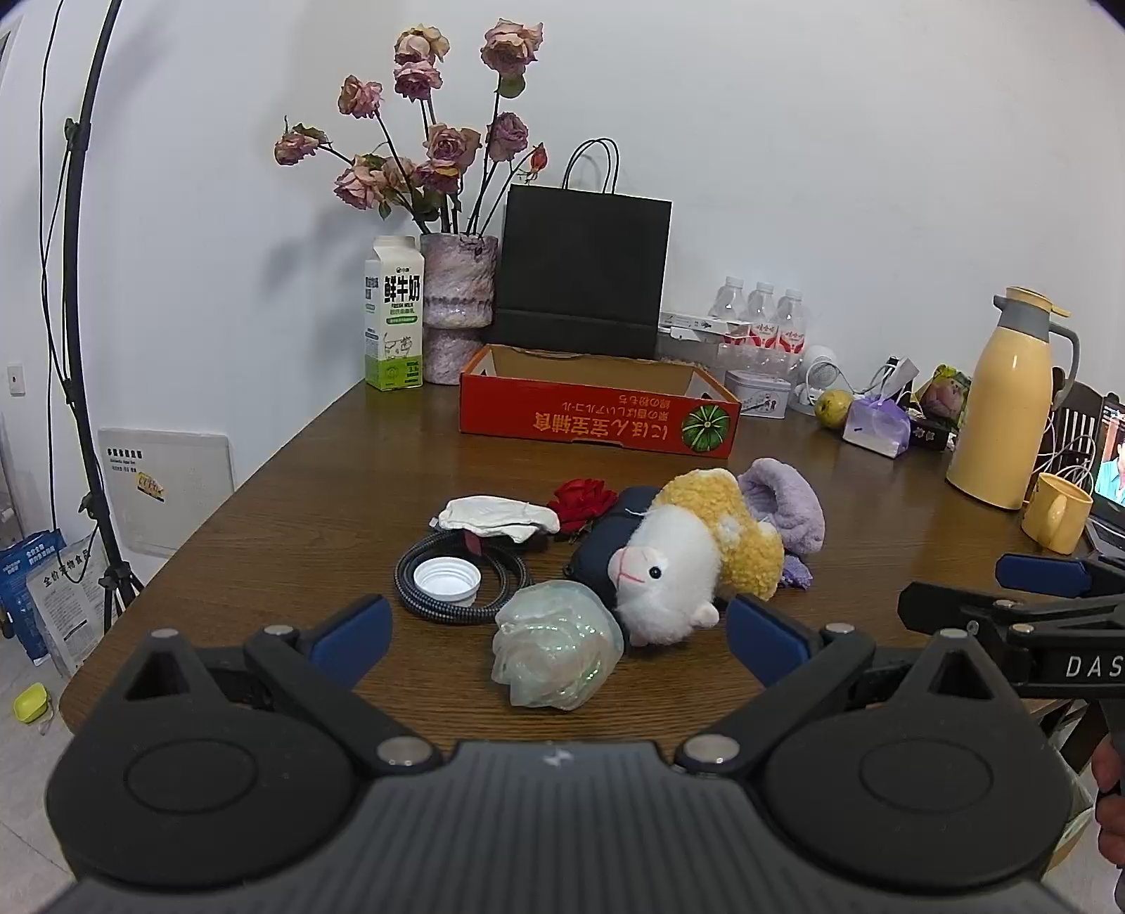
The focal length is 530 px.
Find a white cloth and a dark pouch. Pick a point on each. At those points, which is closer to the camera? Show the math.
White cloth: at (496, 517), depth ~ 33.9 cm
Dark pouch: at (619, 520), depth ~ 37.4 cm
Compare the depths: 33.9 < 37.4
Closer: white cloth
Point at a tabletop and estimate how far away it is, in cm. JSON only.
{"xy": [295, 492], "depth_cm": 42.9}
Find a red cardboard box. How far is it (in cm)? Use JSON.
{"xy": [598, 415], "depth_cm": 59.4}
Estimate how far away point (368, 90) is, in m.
0.563
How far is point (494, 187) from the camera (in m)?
0.803
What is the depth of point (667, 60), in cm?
71.8
